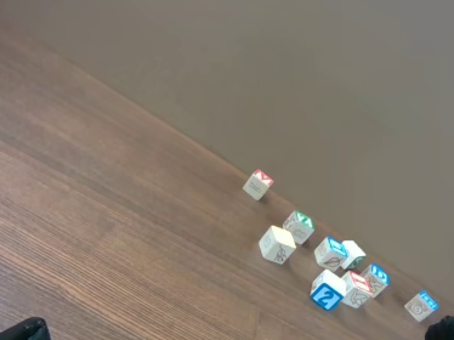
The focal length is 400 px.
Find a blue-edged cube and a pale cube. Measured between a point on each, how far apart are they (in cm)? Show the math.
Blue-edged cube: at (327, 290), depth: about 45.1 cm
Pale cube: at (276, 244), depth: about 46.4 cm
Gap in the image plane: about 7.7 cm
Depth gap = 46.4 - 45.1 = 1.3 cm
Straight-line distance = sqrt(gap in the image plane^2 + depth gap^2) = sqrt(7.7^2 + 1.3^2) = 7.8 cm
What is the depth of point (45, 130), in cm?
42.3
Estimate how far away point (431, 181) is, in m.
0.604
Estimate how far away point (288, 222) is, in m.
0.548
